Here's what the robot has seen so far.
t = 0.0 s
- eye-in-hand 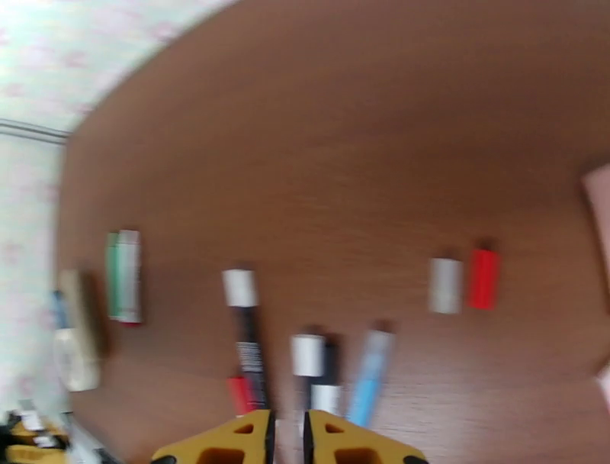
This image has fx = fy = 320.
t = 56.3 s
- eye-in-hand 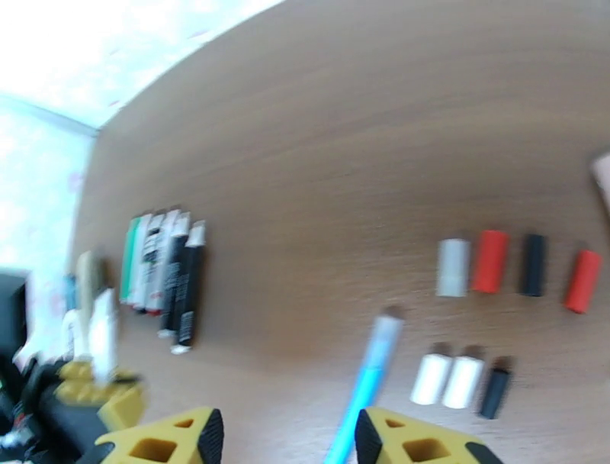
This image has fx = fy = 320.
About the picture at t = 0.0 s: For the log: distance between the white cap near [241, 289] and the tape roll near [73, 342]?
Best guess: 0.374 m.
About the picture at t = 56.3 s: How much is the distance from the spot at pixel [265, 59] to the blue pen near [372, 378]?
Roughly 0.360 m.
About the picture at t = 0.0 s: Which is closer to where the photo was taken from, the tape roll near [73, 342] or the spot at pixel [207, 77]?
The spot at pixel [207, 77], it seems.
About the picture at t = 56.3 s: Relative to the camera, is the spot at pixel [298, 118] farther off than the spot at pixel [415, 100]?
yes
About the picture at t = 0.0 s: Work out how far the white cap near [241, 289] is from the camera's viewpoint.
0.276 m, roughly.
